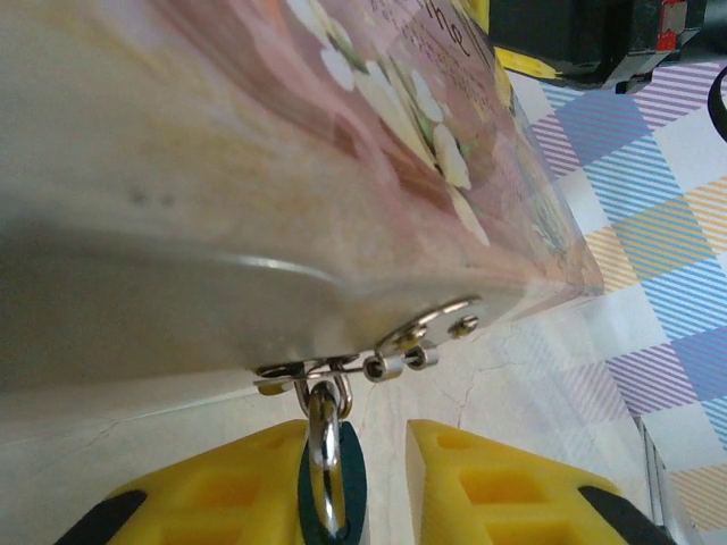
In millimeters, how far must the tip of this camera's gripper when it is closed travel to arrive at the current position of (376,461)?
69

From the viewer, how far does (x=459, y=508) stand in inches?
2.31

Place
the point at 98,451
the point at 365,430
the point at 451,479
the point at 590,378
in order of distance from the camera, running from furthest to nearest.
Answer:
the point at 590,378
the point at 365,430
the point at 98,451
the point at 451,479

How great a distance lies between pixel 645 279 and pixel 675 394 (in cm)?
16.2

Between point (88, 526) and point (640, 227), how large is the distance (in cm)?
68.2

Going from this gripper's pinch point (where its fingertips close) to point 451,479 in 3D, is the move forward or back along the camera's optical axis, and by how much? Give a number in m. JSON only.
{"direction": "back", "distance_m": 0.028}

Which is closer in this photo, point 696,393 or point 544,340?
point 544,340

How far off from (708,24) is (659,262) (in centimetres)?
50.9

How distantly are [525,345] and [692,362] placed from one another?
0.405m

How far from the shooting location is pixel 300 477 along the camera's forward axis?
0.071 metres

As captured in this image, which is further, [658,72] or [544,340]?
[658,72]

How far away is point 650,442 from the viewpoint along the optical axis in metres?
0.607

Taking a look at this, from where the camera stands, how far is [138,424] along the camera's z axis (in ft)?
0.321

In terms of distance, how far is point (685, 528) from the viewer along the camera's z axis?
547 millimetres

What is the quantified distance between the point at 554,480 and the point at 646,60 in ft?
0.543

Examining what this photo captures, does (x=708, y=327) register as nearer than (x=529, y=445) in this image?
No

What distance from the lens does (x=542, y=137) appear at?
63.4 centimetres

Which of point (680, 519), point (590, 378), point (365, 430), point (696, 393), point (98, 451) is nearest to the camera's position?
point (98, 451)

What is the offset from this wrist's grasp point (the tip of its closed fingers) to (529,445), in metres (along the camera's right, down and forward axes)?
(0.104, 0.069, 0.176)

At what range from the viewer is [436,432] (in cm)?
8.2

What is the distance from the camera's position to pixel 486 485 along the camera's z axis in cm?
7.1

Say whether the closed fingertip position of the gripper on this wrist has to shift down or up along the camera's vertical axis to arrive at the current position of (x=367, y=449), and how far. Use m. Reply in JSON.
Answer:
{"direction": "down", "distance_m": 0.025}

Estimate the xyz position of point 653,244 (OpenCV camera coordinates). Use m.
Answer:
(0.394, -0.039, 0.586)

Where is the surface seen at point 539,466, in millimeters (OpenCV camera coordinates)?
(28, 30, 69)

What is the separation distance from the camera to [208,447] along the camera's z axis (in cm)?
10.9

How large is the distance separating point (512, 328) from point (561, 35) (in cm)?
20.7

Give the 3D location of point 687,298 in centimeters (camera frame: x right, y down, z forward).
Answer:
(43.2, 3.1, 57.7)
